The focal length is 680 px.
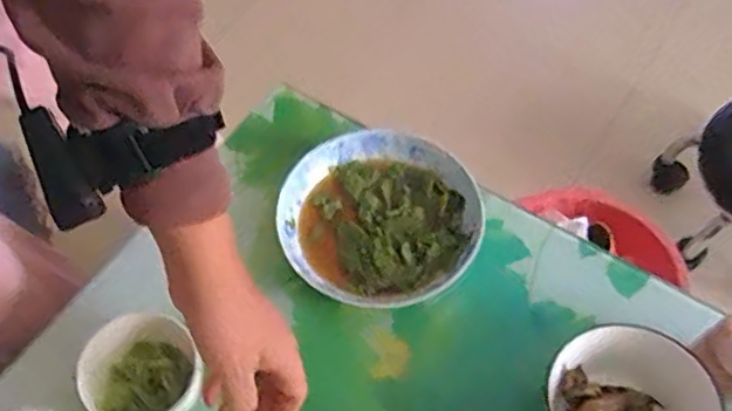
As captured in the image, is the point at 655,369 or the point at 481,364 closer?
the point at 655,369

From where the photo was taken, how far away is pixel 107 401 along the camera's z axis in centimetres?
56.0

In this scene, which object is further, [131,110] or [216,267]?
[216,267]

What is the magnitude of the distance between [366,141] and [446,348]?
0.227 metres

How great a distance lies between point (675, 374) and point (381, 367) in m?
0.239

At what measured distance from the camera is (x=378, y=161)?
2.294ft

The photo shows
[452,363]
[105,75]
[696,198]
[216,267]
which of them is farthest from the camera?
[696,198]

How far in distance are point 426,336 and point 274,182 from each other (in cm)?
25.4

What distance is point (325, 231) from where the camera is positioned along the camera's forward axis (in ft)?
2.194

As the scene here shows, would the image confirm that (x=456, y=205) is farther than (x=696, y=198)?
No

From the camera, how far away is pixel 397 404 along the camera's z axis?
1.910ft

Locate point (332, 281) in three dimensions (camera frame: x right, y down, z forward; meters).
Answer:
(-0.033, 0.073, 0.629)

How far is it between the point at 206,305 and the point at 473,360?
289 mm

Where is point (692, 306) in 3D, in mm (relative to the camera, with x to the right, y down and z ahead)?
(293, 94, 627)

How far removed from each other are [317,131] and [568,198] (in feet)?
1.203

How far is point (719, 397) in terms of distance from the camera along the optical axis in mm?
533

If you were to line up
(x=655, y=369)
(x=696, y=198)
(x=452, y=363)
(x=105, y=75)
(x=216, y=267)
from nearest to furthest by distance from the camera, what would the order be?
(x=105, y=75) < (x=216, y=267) < (x=655, y=369) < (x=452, y=363) < (x=696, y=198)

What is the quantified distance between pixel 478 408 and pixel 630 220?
1.366ft

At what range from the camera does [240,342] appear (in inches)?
16.51

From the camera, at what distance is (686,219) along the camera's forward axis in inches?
49.60

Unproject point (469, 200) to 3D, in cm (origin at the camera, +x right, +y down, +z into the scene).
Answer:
(9.6, -0.2, 65.9)

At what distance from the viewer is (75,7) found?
343 millimetres

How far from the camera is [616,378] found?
22.20 inches
